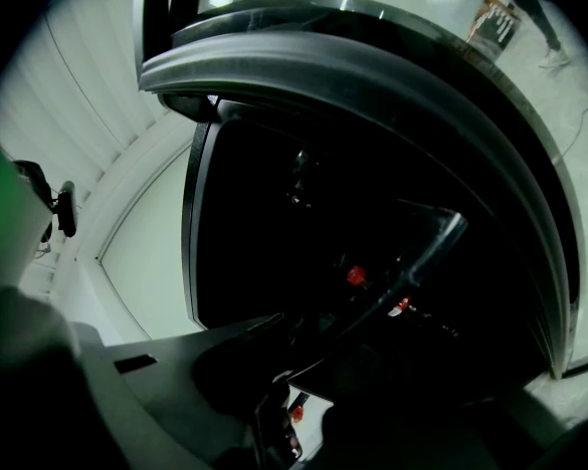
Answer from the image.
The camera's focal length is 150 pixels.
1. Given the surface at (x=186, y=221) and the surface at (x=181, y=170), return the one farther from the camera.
The surface at (x=181, y=170).
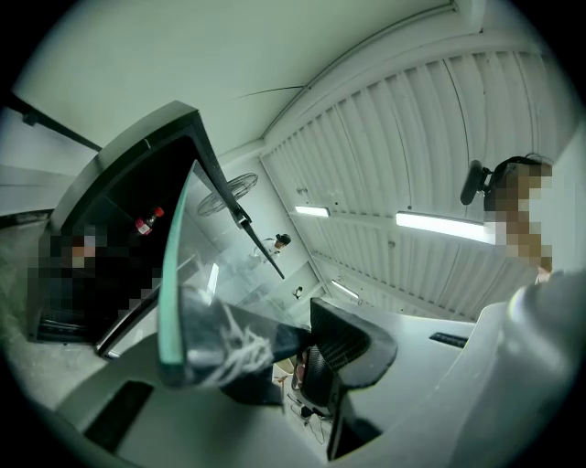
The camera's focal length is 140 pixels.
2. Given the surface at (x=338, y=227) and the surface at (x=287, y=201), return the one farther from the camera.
The surface at (x=287, y=201).
